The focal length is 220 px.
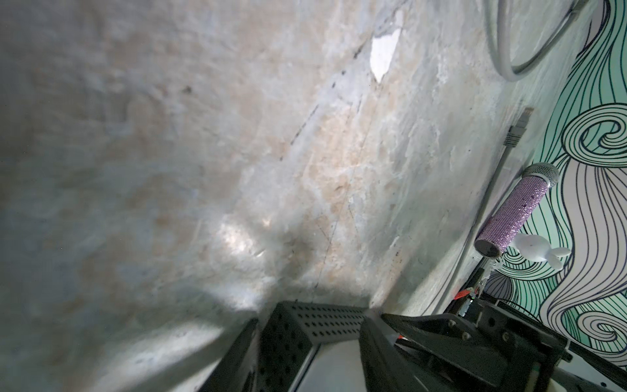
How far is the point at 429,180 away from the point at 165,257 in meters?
0.17

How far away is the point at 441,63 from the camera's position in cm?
11.9

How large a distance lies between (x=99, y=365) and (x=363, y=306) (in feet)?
0.47

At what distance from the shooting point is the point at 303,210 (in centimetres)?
9.0

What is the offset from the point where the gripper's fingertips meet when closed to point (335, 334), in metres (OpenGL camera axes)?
(0.014, -0.007, -0.010)

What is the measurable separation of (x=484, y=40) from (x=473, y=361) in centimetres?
20.1

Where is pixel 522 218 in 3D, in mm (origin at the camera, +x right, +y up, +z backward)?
(348, -26, -357)

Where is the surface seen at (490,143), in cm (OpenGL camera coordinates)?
(19.1, 5.7, -23.0)

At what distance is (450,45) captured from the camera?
11.8 centimetres

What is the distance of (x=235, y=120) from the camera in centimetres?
6.2

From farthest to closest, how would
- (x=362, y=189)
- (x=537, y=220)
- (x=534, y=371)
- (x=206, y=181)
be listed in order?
(x=537, y=220) > (x=534, y=371) > (x=362, y=189) > (x=206, y=181)

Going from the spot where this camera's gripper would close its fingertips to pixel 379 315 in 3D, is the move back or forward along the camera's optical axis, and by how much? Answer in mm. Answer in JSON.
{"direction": "forward", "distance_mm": 92}

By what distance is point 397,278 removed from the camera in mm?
188

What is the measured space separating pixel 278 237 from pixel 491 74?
0.20 metres

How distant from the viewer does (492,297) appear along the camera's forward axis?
0.73 m

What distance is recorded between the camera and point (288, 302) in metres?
0.10

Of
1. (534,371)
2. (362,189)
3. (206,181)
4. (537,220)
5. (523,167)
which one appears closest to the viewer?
(206,181)

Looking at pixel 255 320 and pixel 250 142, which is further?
pixel 255 320

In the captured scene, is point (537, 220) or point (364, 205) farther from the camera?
point (537, 220)

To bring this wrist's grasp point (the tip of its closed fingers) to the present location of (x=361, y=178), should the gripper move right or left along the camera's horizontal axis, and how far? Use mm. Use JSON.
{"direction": "right", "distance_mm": 27}

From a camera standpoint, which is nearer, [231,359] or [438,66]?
[231,359]

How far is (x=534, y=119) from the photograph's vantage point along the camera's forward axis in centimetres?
33.1

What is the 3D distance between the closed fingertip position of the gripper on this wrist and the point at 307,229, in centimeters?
3.9

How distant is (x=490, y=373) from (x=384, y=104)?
18.1 cm

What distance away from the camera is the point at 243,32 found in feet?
0.18

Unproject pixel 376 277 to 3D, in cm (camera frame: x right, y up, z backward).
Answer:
(4.9, -5.1, -15.9)
